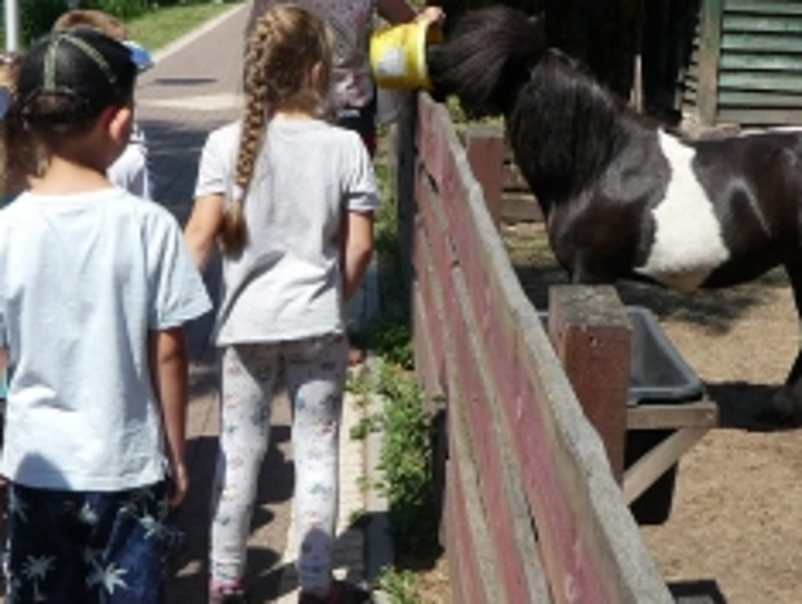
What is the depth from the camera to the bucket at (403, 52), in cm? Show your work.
Opposite edges: (412, 21), (412, 90)
Real span across the line of sight ~ 25.0 cm
Apparent span = 90 - 21 = 69 px
Focal length ~ 1530 px
Depth = focal length * real span / apparent span = 1530 * 25.0 / 69 = 554.3 cm
